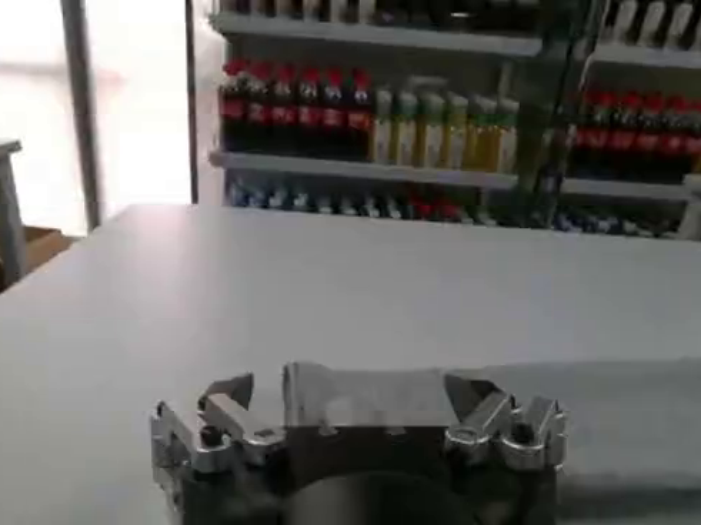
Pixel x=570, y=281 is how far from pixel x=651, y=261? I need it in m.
0.168m
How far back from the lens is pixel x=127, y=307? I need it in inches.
14.4in
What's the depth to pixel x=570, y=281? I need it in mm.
505mm
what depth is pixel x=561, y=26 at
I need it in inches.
47.7in
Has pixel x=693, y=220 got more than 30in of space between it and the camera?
yes
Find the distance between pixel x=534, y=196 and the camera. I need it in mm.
1328mm
